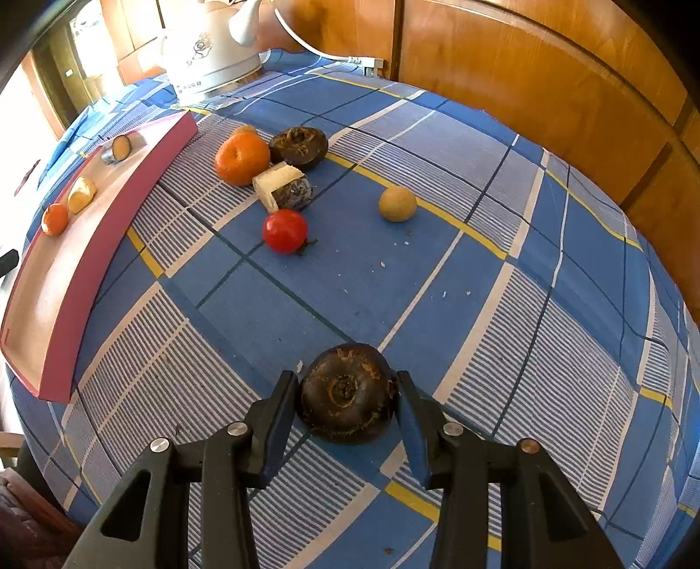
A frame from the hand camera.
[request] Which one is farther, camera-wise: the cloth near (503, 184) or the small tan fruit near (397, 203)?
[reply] the cloth
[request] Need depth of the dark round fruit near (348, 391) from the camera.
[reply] 10.6 centimeters
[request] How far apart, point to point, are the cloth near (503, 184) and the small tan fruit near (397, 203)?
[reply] 11.8 centimeters
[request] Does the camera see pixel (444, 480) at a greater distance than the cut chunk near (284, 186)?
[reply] no
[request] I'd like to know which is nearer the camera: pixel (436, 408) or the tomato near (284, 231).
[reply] pixel (436, 408)
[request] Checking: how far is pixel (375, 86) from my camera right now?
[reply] 25.9 centimeters
